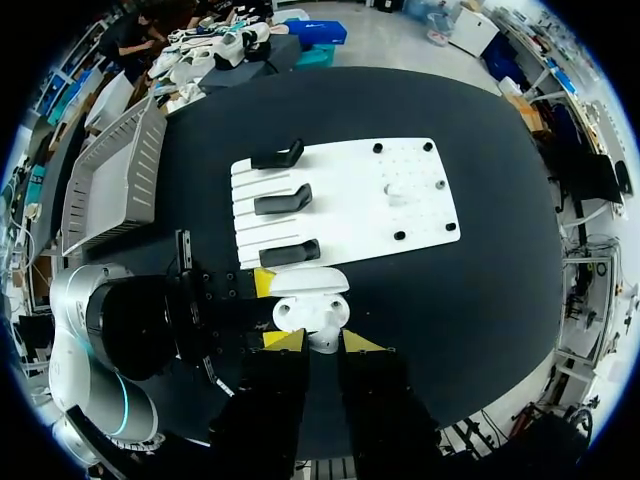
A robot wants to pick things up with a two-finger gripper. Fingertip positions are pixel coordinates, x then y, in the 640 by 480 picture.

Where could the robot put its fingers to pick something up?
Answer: [[283, 189], [288, 222]]

